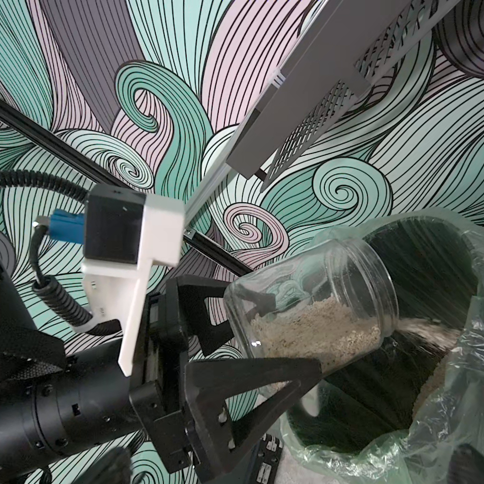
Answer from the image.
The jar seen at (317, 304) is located 128 millimetres from the end effector's fingertips.
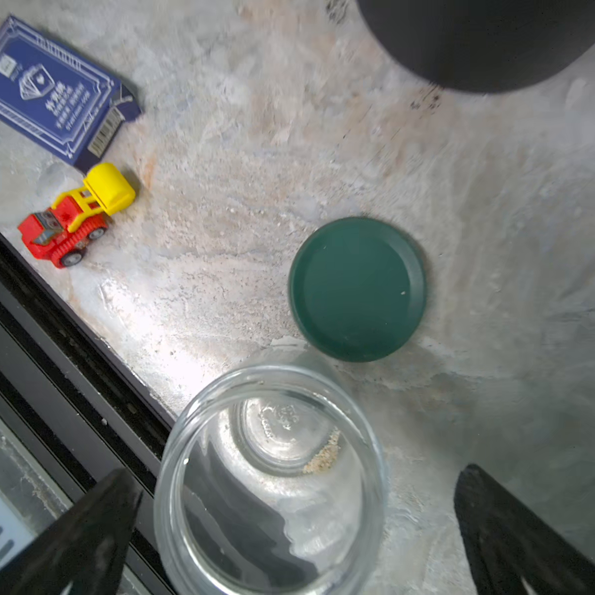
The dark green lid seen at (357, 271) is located 128 millimetres from the end effector's fingertips.
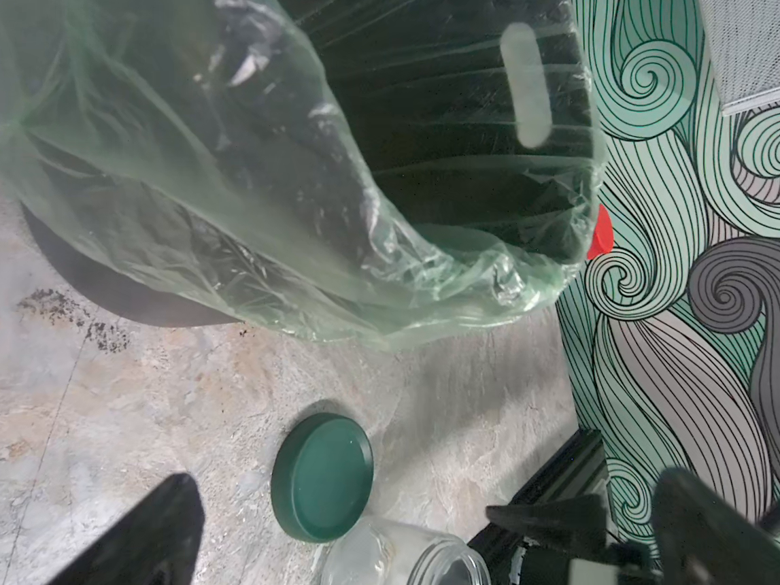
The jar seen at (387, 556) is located 331 millimetres from the end effector's fingertips.
